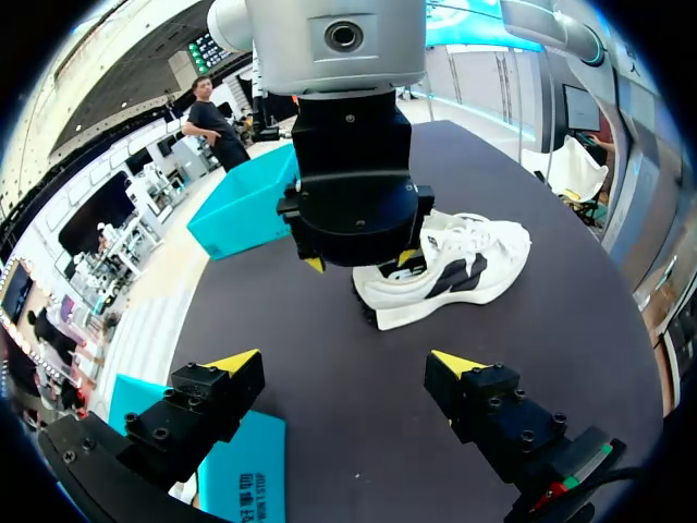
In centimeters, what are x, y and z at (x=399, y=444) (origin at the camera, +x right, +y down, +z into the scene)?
(6.2, 20.7, 20.6)

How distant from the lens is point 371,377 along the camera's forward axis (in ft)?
0.905

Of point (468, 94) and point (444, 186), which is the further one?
point (468, 94)

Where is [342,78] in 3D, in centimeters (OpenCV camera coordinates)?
(-0.2, -8.2, 7.6)

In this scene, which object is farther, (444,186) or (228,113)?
(228,113)

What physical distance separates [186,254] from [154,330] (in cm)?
118.5

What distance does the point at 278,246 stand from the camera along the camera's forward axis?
53.3cm

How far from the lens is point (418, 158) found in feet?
2.087

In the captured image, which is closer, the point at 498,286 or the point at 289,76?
the point at 289,76

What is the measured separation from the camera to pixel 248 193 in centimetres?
82.6

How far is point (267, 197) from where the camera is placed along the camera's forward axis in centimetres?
46.8

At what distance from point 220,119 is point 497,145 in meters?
3.141

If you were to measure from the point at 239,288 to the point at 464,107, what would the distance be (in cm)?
527.9

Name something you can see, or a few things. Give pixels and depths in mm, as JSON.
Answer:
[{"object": "shoe", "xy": [468, 267], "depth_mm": 264}]

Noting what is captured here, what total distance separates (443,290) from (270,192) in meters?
0.390

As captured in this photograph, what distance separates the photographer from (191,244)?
8.947 feet

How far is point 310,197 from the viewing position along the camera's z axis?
0.125m

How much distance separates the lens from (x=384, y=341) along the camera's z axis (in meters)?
0.305
